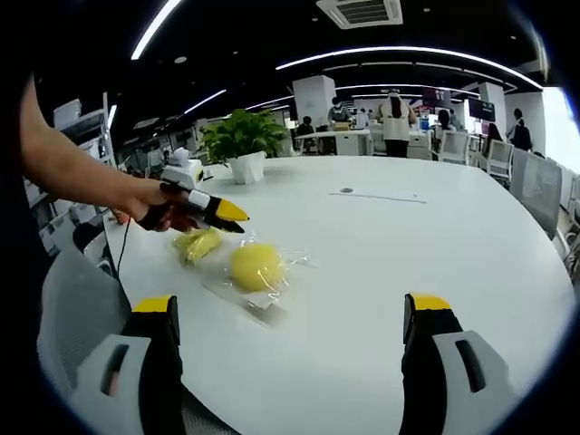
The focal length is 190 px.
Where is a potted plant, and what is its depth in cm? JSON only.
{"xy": [241, 137], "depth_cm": 67.1}
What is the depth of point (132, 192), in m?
0.228
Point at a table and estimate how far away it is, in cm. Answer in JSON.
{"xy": [381, 273], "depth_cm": 25.5}
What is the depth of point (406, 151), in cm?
222.4
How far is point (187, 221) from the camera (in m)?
0.307
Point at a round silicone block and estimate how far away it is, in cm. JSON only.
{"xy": [256, 265], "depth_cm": 25.9}
